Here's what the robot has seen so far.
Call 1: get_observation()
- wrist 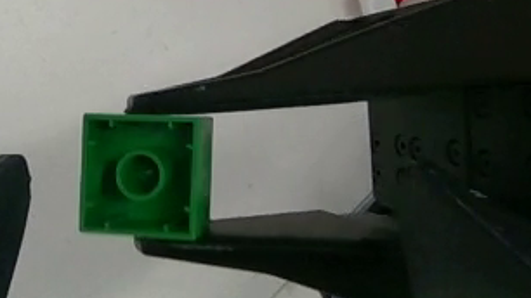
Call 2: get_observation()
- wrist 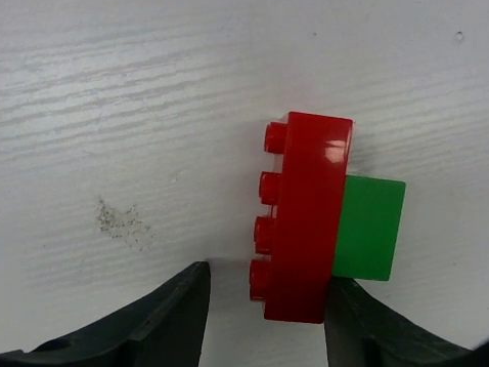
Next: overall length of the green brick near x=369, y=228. 3.1cm
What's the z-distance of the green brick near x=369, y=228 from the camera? 12.0cm
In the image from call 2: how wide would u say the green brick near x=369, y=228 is 1.8cm
